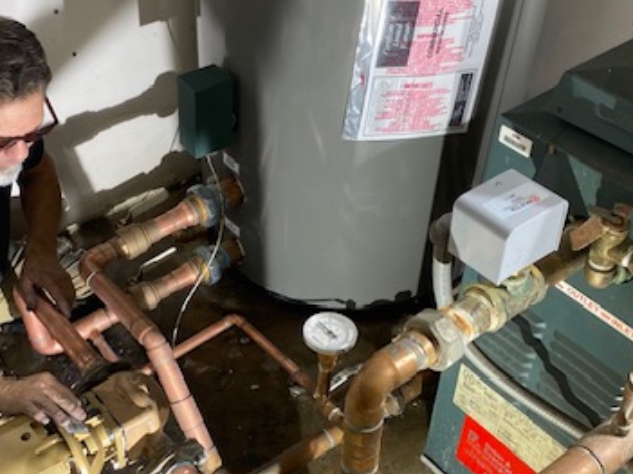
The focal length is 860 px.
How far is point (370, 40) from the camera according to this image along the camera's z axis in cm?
146

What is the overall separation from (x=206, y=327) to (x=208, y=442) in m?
0.54

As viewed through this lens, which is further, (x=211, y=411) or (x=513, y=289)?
(x=211, y=411)

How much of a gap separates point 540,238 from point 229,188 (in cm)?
93

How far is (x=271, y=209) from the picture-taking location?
175 centimetres

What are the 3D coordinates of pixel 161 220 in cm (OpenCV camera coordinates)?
(-31, -3, 169)

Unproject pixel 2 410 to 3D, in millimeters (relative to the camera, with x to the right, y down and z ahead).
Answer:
(-468, 257, 1229)

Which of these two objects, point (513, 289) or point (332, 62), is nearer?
point (513, 289)

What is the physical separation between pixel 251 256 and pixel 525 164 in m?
0.83

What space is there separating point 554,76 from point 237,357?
92cm

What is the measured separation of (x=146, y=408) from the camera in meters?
1.10

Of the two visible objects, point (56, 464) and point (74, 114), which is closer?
point (56, 464)

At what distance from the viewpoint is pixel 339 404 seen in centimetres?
162

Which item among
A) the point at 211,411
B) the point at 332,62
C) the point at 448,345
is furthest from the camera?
the point at 211,411

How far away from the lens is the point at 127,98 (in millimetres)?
2053

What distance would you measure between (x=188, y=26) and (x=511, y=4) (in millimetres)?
842

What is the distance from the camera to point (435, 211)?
1.76 meters

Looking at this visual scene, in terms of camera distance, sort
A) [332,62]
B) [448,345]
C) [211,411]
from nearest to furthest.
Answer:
[448,345] < [332,62] < [211,411]

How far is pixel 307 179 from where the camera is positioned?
1.67 metres

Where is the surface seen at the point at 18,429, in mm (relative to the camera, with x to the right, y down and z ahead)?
(-401, 260, 1112)

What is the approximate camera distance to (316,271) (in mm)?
1826

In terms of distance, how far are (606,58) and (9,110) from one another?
0.83 m

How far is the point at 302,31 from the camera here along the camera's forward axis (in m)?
1.49
